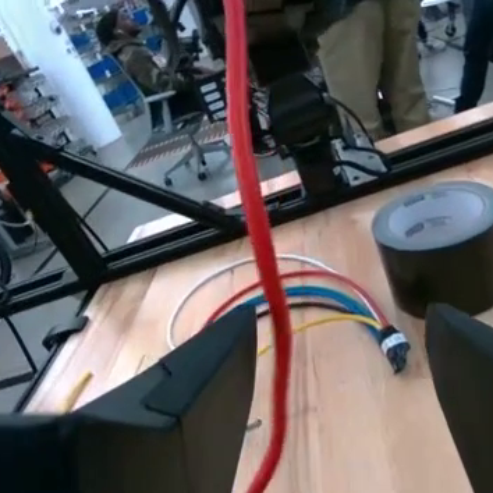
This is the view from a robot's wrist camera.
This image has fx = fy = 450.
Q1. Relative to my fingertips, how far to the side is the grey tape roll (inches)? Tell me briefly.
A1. From here, 3.8in right.

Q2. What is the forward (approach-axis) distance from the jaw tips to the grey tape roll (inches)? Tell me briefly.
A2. I'd say 9.2in.

